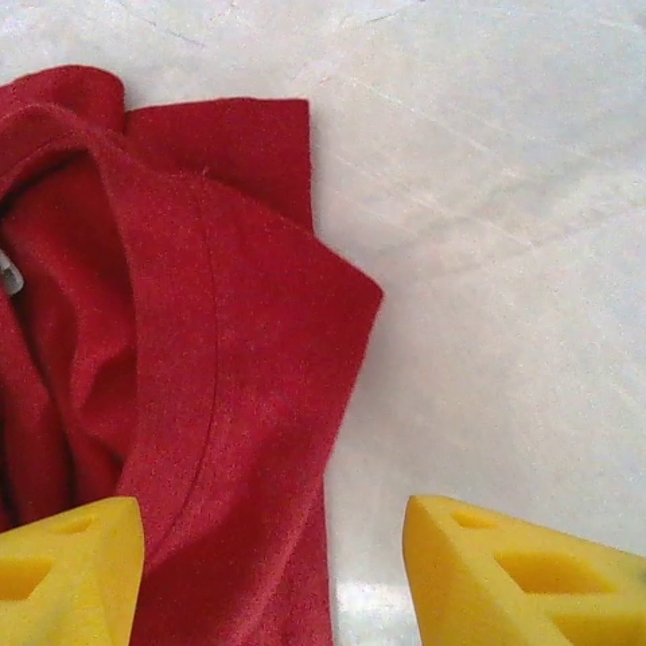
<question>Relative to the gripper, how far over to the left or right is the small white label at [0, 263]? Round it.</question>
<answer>8 centimeters left</answer>
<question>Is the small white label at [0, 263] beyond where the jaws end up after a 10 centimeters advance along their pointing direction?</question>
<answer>no</answer>
